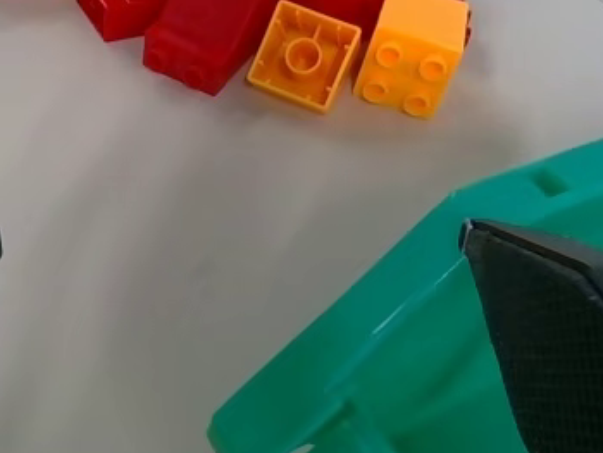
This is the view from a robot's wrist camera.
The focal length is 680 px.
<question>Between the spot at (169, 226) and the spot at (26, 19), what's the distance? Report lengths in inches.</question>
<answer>Looks like 4.6in.</answer>
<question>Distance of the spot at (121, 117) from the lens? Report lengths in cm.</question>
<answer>Looks like 23.9cm.</answer>
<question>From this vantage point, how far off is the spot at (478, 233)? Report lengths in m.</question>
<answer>The spot at (478, 233) sits about 0.107m away.</answer>
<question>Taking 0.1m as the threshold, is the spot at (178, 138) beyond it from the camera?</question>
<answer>Yep.</answer>
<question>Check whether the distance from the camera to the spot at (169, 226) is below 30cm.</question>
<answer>Yep.</answer>
